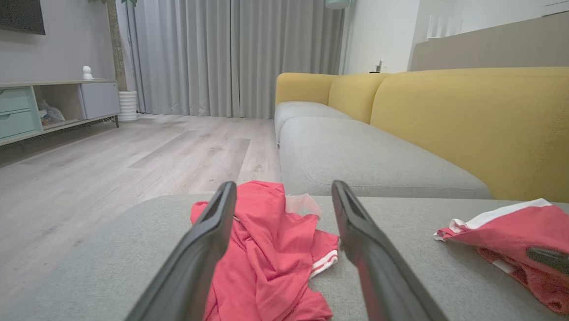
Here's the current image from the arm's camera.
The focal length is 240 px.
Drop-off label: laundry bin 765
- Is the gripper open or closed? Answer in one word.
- Open
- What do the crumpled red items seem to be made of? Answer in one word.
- Fabric
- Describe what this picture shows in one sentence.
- A gripper is over a grey sofa seat with crumpled red cloth items on it, in a living room with a yellow sofa back, grey curtains and a low cabinet.
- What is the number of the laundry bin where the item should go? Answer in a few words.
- Laundry bin 765
- Tell me the distance from the camera to the yellow backrest at (484, 131).
- about 76cm
